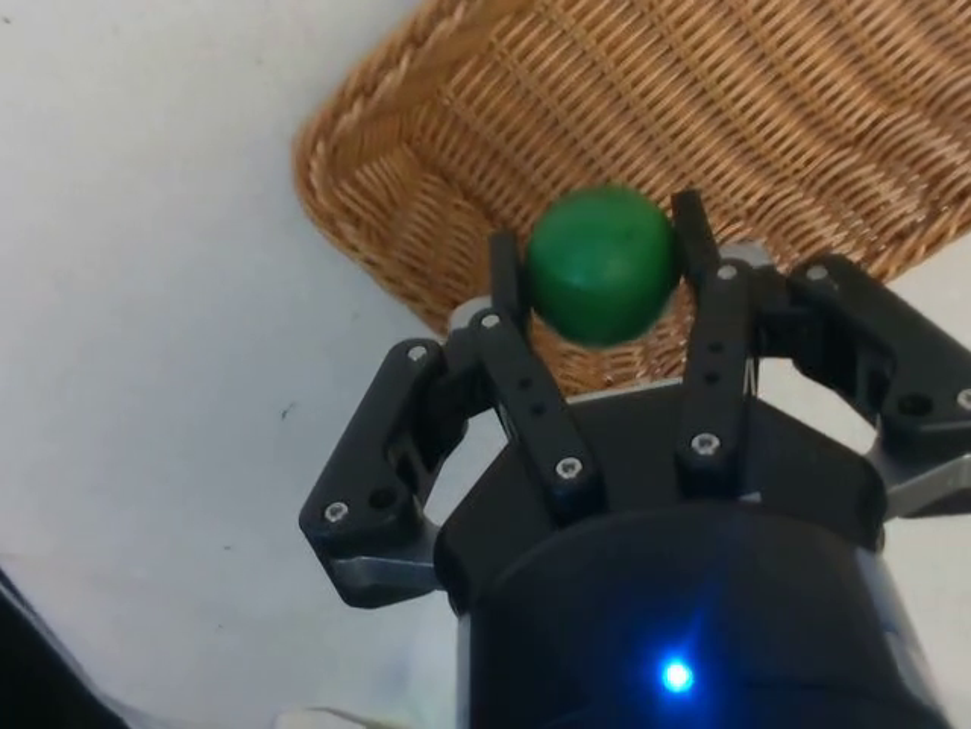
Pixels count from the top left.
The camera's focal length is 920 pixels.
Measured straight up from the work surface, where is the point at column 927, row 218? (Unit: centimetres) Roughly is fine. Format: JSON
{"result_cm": 4}

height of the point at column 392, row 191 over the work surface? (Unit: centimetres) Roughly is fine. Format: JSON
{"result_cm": 4}

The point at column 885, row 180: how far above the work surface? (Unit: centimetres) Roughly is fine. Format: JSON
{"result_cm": 2}

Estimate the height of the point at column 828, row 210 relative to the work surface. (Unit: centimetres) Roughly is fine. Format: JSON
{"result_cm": 2}

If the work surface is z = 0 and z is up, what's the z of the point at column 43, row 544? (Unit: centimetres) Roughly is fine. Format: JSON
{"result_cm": 0}

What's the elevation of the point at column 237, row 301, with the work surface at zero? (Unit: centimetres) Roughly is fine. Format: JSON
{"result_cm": 0}

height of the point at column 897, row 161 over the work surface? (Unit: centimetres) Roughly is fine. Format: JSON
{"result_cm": 2}

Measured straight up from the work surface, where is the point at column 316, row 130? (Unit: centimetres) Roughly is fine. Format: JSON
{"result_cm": 6}

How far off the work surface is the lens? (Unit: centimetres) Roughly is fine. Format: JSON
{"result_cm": 36}

